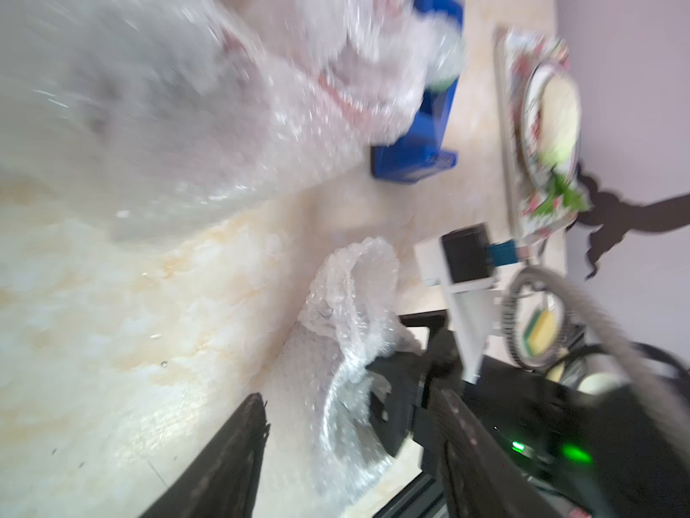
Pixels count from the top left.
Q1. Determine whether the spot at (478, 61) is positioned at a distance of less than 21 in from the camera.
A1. yes

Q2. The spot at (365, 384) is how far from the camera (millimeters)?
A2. 202 mm

